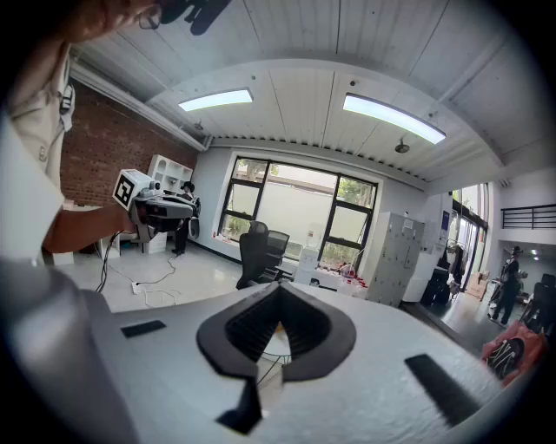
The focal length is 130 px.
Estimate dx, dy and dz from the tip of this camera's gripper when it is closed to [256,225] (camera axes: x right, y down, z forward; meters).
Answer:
(-0.261, 0.027, 1.403)

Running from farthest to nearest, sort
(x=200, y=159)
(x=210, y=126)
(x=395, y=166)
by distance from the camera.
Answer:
(x=200, y=159) > (x=210, y=126) > (x=395, y=166)

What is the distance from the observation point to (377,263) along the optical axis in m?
1.980

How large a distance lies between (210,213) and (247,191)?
3.633 ft

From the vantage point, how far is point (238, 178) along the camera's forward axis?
11.056ft

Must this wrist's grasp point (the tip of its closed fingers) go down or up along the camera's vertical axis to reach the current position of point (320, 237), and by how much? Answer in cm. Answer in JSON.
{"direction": "down", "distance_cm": 28.5}

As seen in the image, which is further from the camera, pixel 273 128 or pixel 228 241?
pixel 228 241

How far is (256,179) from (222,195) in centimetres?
96.6

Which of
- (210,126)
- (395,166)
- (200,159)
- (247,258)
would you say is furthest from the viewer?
(200,159)

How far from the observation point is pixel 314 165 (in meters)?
2.833

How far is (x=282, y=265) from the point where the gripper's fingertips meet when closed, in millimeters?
2802

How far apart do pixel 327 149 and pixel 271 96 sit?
1.552 m

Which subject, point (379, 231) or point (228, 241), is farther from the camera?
point (228, 241)

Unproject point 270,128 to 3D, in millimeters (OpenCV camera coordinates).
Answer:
(-182, -1808, 2321)

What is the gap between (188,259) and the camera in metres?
2.375

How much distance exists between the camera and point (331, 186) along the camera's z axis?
292.5cm

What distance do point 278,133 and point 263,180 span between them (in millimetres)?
1176

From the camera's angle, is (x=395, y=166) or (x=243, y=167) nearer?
(x=395, y=166)

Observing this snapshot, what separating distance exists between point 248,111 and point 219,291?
3.059 m

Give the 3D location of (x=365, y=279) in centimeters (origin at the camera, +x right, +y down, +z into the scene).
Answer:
(169.7, 120.7, 220.3)

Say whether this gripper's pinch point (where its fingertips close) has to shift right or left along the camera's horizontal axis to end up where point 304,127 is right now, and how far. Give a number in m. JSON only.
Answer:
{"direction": "right", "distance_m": 0.452}

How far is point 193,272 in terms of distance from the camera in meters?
2.031

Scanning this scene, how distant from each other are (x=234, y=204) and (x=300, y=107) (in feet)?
8.720

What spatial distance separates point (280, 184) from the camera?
3148 millimetres

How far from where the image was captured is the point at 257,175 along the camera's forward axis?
3.271 m

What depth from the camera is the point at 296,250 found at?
3.036 metres

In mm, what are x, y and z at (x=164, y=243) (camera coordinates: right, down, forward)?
(-2479, 523, 2275)
